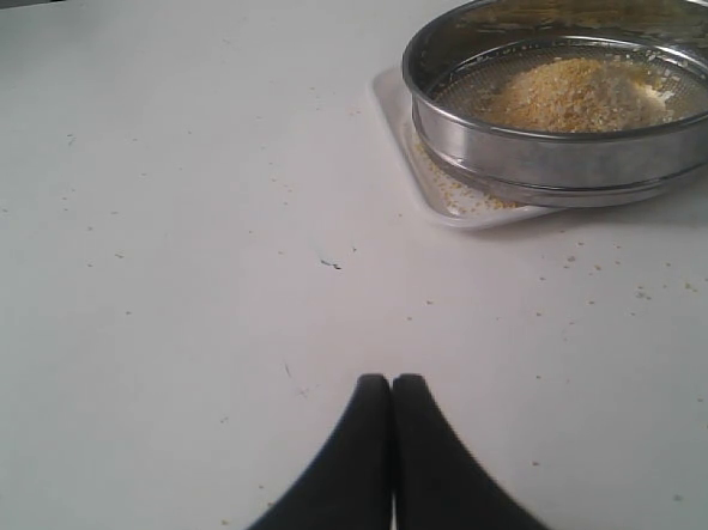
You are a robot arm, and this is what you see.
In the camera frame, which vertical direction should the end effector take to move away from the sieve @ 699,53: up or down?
down
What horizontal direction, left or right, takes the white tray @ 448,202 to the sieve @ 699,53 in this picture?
right
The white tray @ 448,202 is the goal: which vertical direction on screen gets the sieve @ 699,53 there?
down
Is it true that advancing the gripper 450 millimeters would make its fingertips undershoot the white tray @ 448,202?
no
